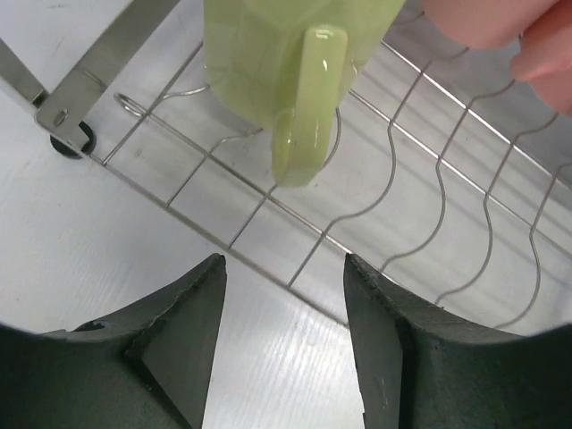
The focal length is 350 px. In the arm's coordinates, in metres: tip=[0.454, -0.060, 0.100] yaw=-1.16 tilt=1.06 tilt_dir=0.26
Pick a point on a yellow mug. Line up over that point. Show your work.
Yellow mug: pixel (284, 60)
Spot straight below the gripper: (257, 265)
Offset right in the image ≈ -0.009 m (measured parallel to the ground, though from here the point appears right of the landing spot)
Offset up in the image ≈ 0.072 m
Image right, in the arm's axes = (cos(yaw), sin(yaw)) = (cos(-1.16), sin(-1.16)) = (0.399, -0.917)
Image up, in the arm's axes = (-sin(yaw), cos(yaw)) = (0.917, 0.399)
Move = offset right × image right + offset up × image up = -0.009 × (0.399, -0.917) + 0.072 × (0.917, 0.399) = (0.062, 0.037) m
Goal = tip + move = (0.454, -0.060) + (0.062, 0.037) = (0.516, -0.023) m
Length of the move = √(0.062² + 0.037²) = 0.072 m
Lined up before moving (within 0.02 m)? 0.072 ≥ 0.02, so no
